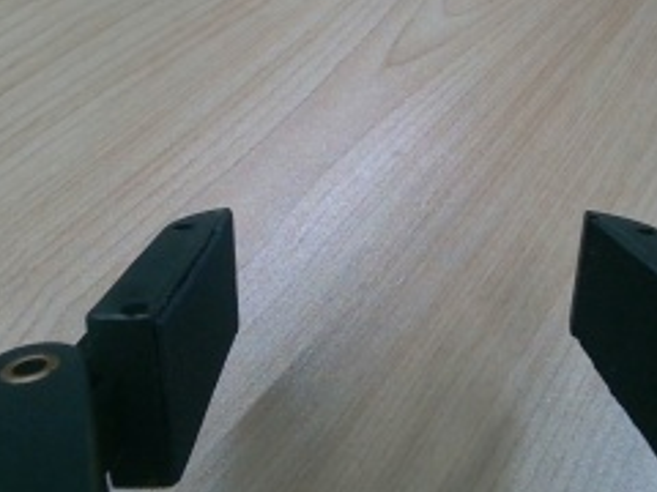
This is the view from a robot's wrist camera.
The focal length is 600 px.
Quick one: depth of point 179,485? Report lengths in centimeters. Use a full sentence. In this image, the depth of point 179,485 is roughly 11.0cm.
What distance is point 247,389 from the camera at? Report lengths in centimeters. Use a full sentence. Seen from the camera, point 247,389 lies at a depth of 12.0cm.
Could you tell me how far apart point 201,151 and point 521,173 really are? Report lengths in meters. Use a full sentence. The actual distance between point 201,151 and point 521,173 is close to 0.082m.
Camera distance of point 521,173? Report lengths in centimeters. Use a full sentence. Point 521,173 has a depth from the camera of 15.0cm.
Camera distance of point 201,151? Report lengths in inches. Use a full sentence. Looking through the camera, point 201,151 is about 6.0in away.
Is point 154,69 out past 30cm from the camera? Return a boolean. false
